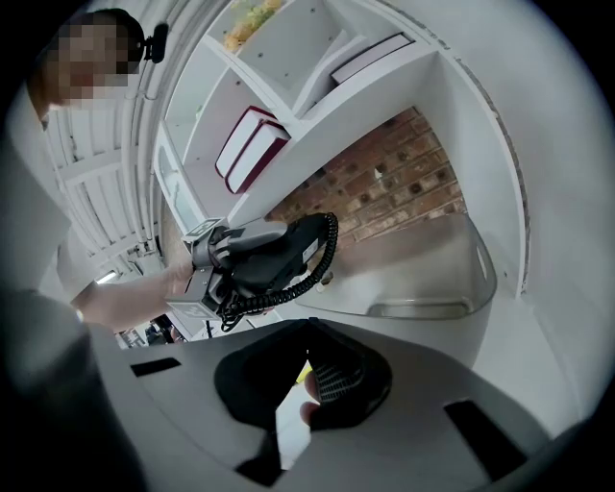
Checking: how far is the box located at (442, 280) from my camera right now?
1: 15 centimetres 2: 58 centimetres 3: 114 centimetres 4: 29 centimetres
4
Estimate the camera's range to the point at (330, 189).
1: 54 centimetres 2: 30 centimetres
1
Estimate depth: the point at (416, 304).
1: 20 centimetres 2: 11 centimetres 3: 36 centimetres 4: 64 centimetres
3
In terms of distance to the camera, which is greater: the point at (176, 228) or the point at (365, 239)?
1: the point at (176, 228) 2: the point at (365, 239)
1
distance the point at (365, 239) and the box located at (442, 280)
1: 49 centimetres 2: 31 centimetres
2
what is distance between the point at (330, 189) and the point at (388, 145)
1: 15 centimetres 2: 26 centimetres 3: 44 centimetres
2
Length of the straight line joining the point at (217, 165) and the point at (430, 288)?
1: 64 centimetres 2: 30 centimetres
1
